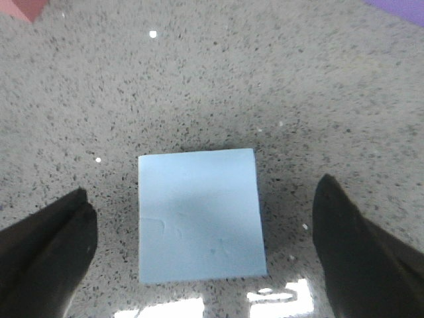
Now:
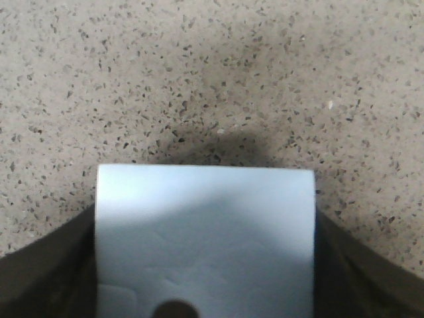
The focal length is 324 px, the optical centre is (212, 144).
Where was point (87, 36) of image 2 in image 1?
[123, 92]
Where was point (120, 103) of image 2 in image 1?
[145, 131]
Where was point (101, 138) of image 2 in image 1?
[133, 154]
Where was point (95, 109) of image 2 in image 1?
[129, 136]
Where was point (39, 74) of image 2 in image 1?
[92, 117]
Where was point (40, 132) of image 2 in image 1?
[93, 153]
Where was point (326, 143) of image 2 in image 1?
[281, 148]
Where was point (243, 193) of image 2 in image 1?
[222, 161]
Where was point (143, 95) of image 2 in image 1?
[160, 126]
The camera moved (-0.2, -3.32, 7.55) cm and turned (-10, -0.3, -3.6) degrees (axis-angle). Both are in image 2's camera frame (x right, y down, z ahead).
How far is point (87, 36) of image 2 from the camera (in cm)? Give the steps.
In image 1: (123, 92)
Lens distortion: small
Corrected for the turn = (123, 92) rotated by (10, 0.3, 3.6) degrees = (126, 26)
Shift in x = 126 - 87 = 39 px
Pixels from centre = 126 - 212 = -86 px
Depth = (focal length × move right - pixels from centre × move ahead) / shift = (324 × (-0.2) - (-86) × 7.55) / 39 = (-64.8 - (-649.3)) / 39 = 584.5 / 39 = 15.0 cm
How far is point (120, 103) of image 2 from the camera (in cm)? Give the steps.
In image 1: (145, 131)
Lens distortion: small
Corrected for the turn = (145, 131) rotated by (10, 0.3, 3.6) degrees = (148, 69)
Shift in y = 69 - 103 = -34 px
Pixels from centre = 69 - 144 = -75 px
Depth = (focal length × move down - pixels from centre × move ahead) / shift = (324 × (-3.32) - (-75) × 7.55) / (-34) = (-1075.68 - (-566.25)) / (-34) = -509.43 / (-34) = 15.0 cm
